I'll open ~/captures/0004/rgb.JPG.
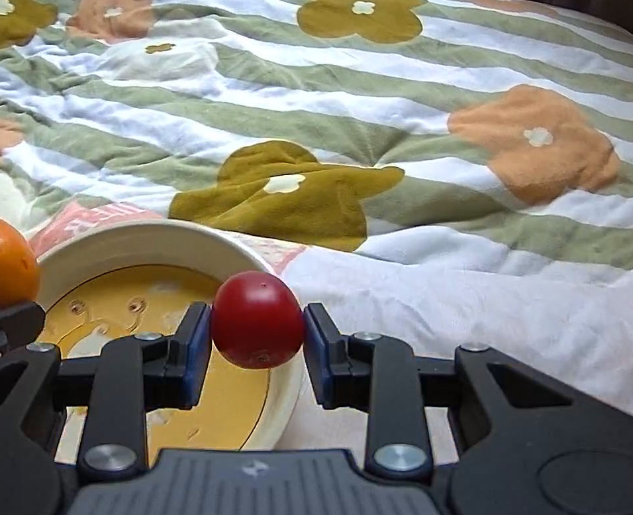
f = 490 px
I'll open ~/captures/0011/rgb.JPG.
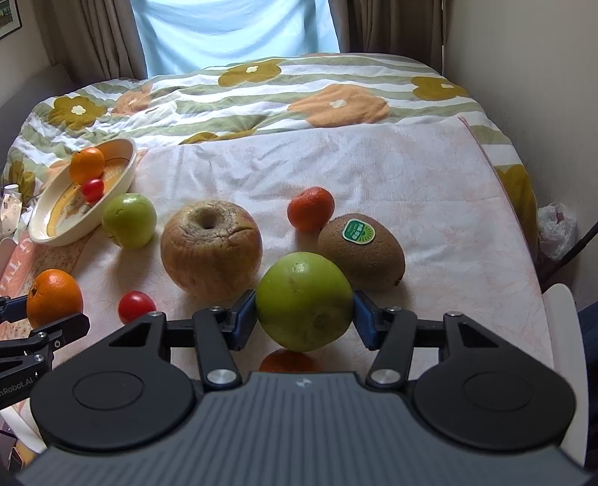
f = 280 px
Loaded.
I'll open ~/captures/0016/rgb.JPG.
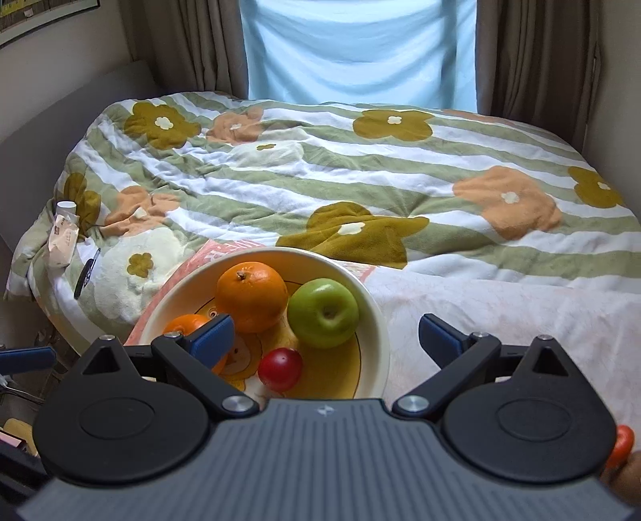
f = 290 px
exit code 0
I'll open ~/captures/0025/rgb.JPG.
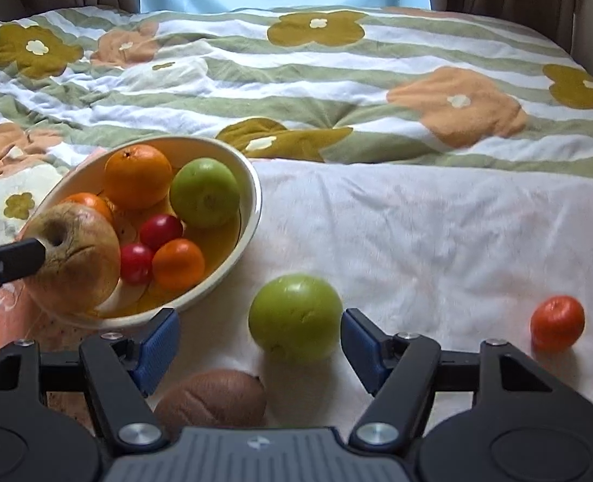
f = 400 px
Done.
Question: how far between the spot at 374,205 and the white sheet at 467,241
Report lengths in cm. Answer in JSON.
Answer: {"value_cm": 8.1}

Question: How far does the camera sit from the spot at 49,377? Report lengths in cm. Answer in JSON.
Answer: {"value_cm": 7.9}

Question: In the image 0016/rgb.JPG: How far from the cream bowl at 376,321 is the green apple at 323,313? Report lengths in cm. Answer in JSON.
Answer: {"value_cm": 4.0}

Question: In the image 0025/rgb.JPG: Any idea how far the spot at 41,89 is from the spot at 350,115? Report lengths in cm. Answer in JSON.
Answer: {"value_cm": 83.8}

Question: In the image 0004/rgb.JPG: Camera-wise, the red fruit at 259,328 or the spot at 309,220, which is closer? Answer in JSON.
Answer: {"value": "red fruit at 259,328"}

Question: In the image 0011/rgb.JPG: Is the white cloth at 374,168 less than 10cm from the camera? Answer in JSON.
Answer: {"value": false}

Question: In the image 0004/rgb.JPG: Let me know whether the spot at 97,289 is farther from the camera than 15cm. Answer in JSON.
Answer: {"value": true}

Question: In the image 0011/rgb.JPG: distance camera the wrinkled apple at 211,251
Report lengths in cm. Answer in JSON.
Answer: {"value_cm": 15.8}

